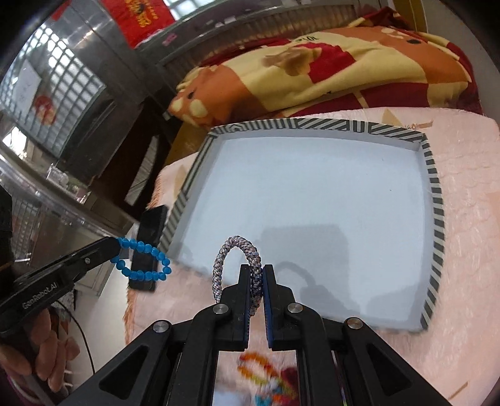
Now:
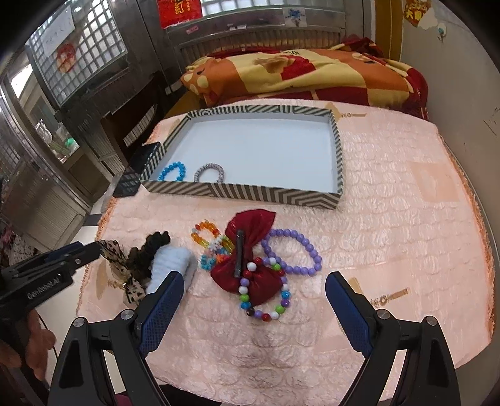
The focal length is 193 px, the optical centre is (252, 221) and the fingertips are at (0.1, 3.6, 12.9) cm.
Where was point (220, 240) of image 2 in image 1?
[276, 382]
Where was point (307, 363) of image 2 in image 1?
out of view
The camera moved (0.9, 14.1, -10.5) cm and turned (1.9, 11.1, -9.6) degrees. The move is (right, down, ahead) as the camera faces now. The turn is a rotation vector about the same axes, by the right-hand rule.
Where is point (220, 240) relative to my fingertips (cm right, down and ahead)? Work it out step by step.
In image 1: (276, 382)
Lens distortion: too large to triangulate
Estimated depth ≈ 23.6 cm
Right of the camera = (x - centre x) * depth / focal length = (220 - 252) * 23.6 / 193 = -3.9 cm
Down from the camera = (y - centre y) * depth / focal length = (240 - 221) * 23.6 / 193 = 2.3 cm
Offset = (right, down, depth) - fingertips = (-3.9, 2.3, 23.6) - (0.1, 3.6, 12.9) = (-4.0, -1.3, 10.7) cm
If I closed now, would that point be between the fingertips? no
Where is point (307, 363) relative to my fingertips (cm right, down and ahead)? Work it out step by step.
In image 1: out of view, so can't triangulate
Estimated depth ≈ 16.1 cm
Right of the camera ≈ 6.0 cm
Down from the camera ≈ 15.4 cm
Offset = (right, down, depth) - fingertips = (6.0, 15.4, 16.1) - (0.1, 3.6, 12.9) = (5.9, 11.8, 3.2) cm
If I closed now, would that point be between the fingertips? no
